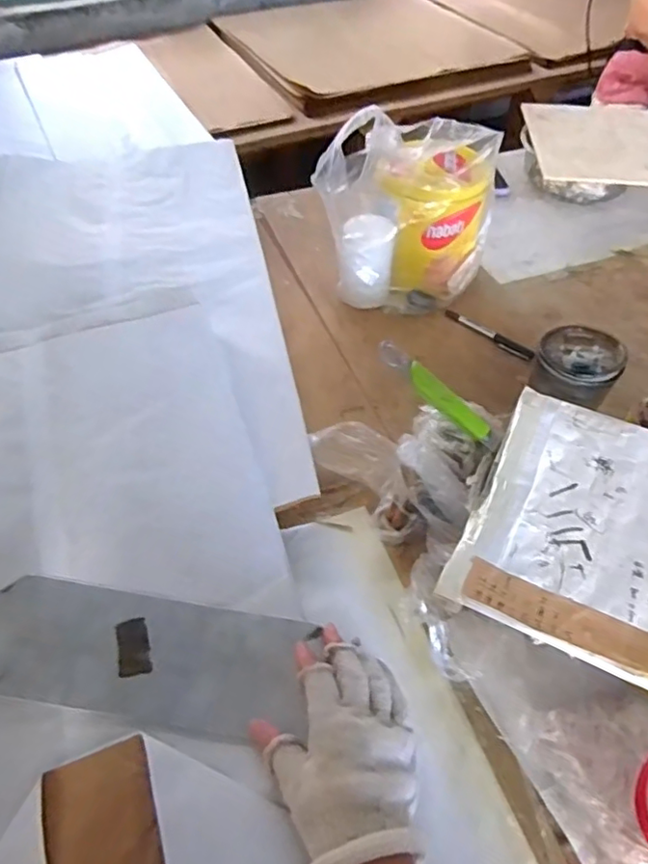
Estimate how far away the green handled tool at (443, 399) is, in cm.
58.3
